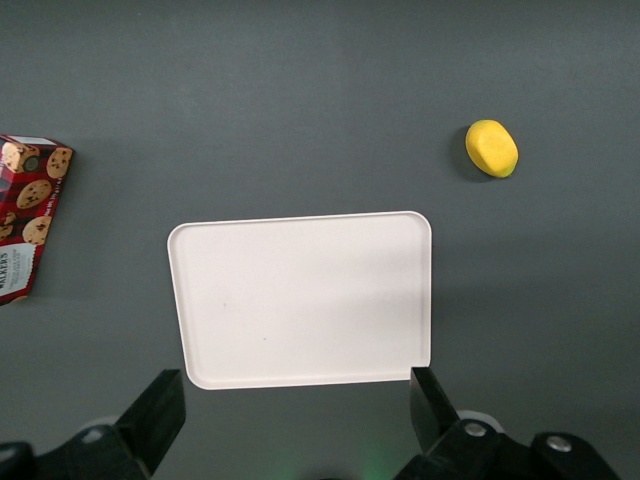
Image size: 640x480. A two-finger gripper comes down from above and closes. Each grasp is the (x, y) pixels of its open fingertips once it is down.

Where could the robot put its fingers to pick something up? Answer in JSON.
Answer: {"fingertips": [[475, 175], [496, 118]]}

